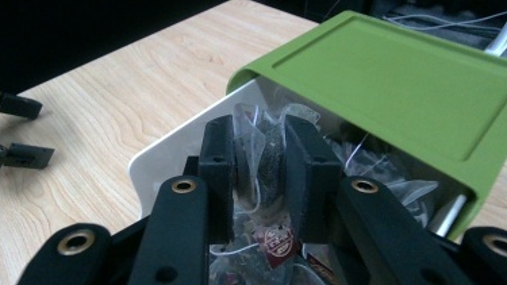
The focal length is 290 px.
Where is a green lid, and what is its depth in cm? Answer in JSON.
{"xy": [410, 84], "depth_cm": 17.9}
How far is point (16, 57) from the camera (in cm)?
75.2
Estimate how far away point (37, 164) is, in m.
0.29
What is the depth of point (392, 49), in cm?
21.0
